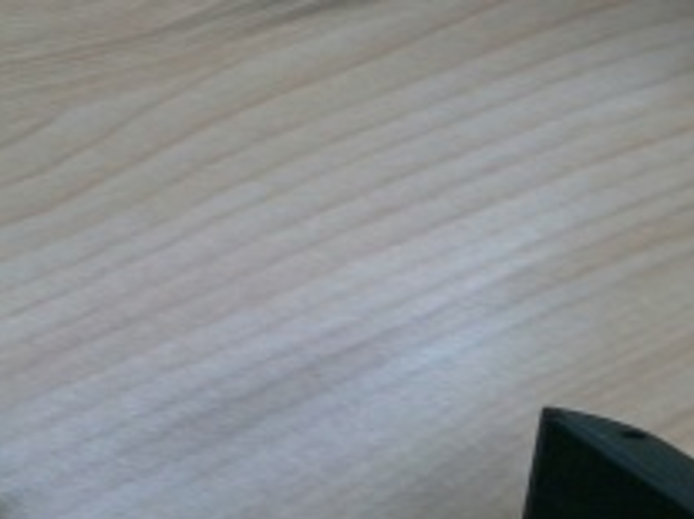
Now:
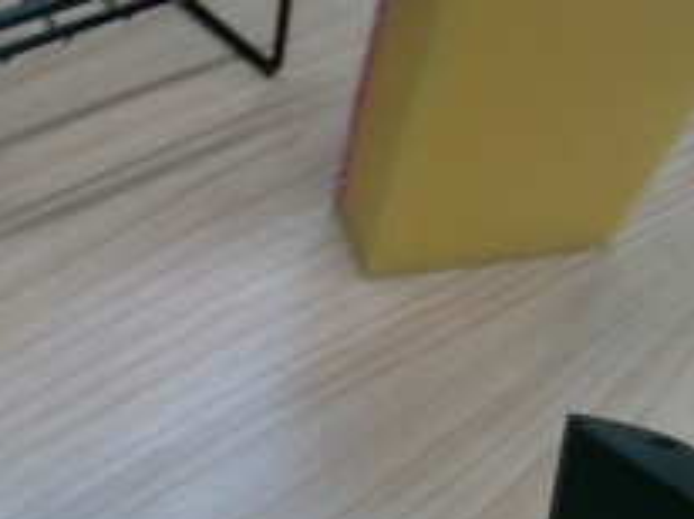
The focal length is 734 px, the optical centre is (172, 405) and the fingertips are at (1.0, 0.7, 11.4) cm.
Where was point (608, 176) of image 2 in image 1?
out of view
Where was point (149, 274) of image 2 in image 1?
[487, 75]
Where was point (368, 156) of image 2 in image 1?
out of view
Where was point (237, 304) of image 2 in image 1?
[601, 120]
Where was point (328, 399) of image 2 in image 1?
out of view
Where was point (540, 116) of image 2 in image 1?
out of view
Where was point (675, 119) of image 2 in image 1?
out of view
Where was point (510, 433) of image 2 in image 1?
out of view
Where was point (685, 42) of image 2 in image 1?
out of view
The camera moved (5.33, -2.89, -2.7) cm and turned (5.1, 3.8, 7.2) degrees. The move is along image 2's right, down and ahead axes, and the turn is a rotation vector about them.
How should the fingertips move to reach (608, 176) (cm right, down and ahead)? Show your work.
Match in image 1: out of view, so can't triangulate
Depth by eye ≈ 17.2 cm
Right of the camera = (x - centre x) * depth / focal length = (608 - 172) * 17.2 / 734 = 10.2 cm
Down from the camera = (y - centre y) * depth / focal length = (176 - 405) * 17.2 / 734 = -5.4 cm
From the fingertips = (right, down, depth) - fingertips = (10.2, -5.4, 17.2) - (1.0, 0.7, 11.4) = (9.2, -6.1, 5.8) cm
Between the fingers? no
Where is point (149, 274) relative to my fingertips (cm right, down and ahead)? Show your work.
Match in image 1: (487, 75)
Lens distortion: small
With the camera's turn undone = (487, 75) rotated by (-5.1, -3.8, -7.2) degrees = (384, 126)
Disparity in x = 384 - 149 = 235 px
Pixels from centre = 384 - 172 = 212 px
Depth = (focal length * move right - pixels from centre * move ahead) / disparity = (734 * 5.33 - 212 * (-2.7)) / 235 = (3912.22 - (-572.4)) / 235 = 4484.62 / 235 = 19.1 cm
Right of the camera = (x - centre x) * depth / focal length = (149 - 172) * 19.1 / 734 = -0.6 cm
Down from the camera = (y - centre y) * depth / focal length = (274 - 405) * 19.1 / 734 = -3.4 cm
From the fingertips = (right, down, depth) - fingertips = (-0.6, -3.4, 19.1) - (1.0, 0.7, 11.4) = (-1.6, -4.1, 7.7) cm
Between the fingers? no
